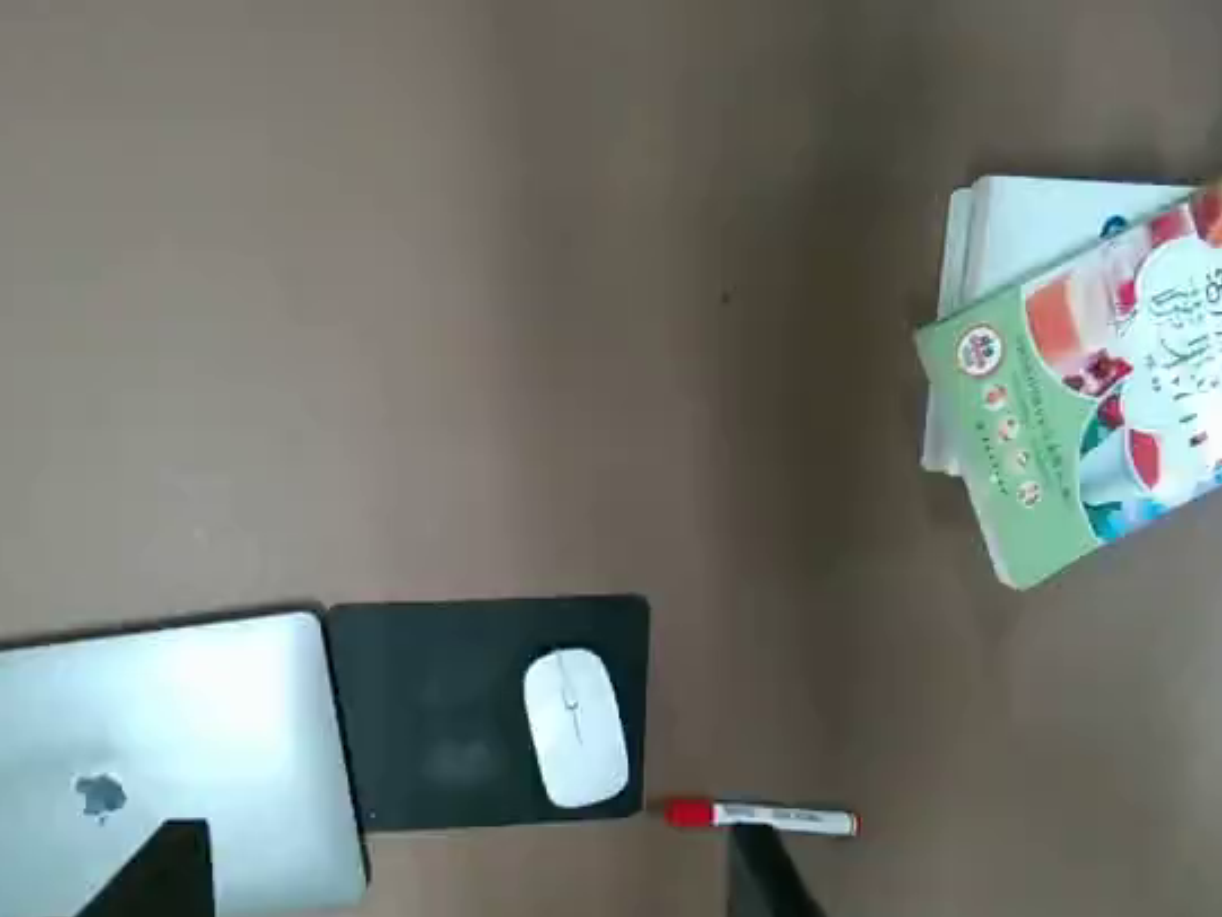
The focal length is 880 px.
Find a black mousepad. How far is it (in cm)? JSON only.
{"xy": [425, 671], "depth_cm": 56.6}
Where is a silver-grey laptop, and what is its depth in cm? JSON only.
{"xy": [5, 775], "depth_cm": 54.3}
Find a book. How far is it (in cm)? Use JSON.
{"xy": [1089, 378], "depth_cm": 52.2}
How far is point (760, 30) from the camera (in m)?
0.496
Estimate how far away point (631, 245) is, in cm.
51.8
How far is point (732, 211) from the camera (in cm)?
51.9
